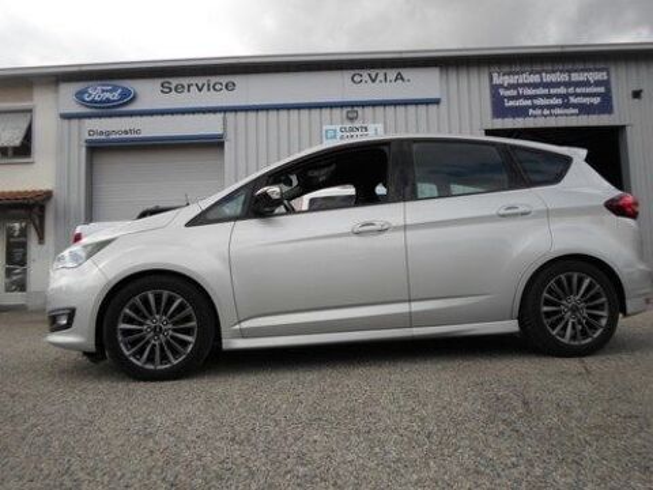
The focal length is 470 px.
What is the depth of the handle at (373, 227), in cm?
296.6
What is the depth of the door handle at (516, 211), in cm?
310.3
